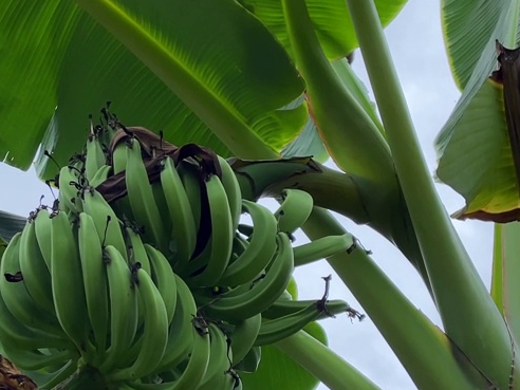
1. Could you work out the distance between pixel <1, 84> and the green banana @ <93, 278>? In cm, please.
93.6 cm.
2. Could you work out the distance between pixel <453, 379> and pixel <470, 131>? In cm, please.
30.5 cm.
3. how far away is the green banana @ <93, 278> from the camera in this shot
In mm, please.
1149 mm.
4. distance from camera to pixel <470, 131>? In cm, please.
141.9 cm.
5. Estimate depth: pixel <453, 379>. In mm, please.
1537 mm.
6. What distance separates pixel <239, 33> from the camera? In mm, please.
1878 mm.
